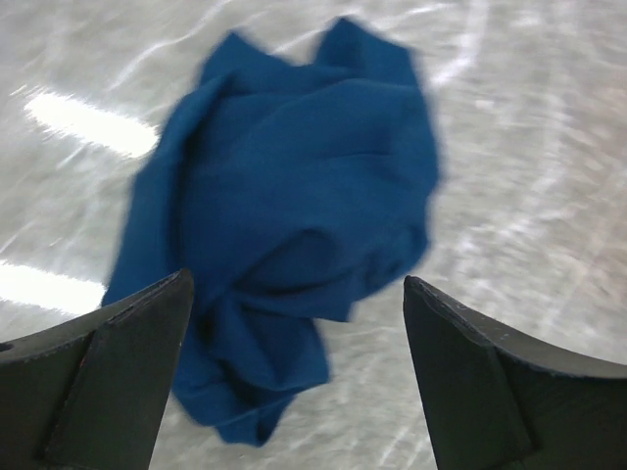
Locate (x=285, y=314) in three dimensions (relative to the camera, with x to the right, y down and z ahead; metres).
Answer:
(-0.014, 0.040, 0.199)

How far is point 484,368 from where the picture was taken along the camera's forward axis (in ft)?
0.259

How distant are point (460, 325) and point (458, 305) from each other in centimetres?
1.7

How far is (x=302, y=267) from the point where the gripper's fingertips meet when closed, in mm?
33

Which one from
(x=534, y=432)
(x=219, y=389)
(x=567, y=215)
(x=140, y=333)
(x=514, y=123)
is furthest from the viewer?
(x=567, y=215)

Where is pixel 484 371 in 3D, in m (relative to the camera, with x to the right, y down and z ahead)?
(0.036, 0.028, 0.079)

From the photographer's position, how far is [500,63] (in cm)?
34.0

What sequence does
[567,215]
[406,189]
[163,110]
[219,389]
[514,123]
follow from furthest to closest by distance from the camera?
[567,215]
[514,123]
[163,110]
[219,389]
[406,189]

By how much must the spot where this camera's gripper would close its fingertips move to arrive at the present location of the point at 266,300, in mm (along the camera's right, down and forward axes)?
(-16, 13, 39)

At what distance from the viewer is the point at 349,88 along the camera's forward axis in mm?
183

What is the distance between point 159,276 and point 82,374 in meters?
0.091

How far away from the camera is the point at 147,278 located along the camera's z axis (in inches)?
6.75

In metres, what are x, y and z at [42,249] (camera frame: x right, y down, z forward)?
(-0.163, 0.007, 0.229)

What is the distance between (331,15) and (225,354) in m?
0.246

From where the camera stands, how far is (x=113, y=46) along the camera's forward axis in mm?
232

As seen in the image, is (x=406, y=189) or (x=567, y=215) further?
(x=567, y=215)

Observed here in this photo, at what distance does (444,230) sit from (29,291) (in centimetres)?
30.7

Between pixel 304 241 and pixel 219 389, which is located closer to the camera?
pixel 304 241

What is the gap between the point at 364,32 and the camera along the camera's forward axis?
0.259 metres

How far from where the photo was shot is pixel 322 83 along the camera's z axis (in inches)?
9.95

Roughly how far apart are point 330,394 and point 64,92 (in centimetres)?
28.0

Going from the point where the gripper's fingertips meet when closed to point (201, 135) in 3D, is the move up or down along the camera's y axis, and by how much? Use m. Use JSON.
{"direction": "up", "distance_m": 0.073}

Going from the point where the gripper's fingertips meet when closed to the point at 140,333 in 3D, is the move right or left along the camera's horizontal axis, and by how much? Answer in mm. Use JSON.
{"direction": "left", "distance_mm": 41}

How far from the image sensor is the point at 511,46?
34.3cm

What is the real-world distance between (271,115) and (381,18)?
16.5 centimetres

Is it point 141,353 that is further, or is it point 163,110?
point 163,110

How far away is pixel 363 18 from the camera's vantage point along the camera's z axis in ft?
0.950
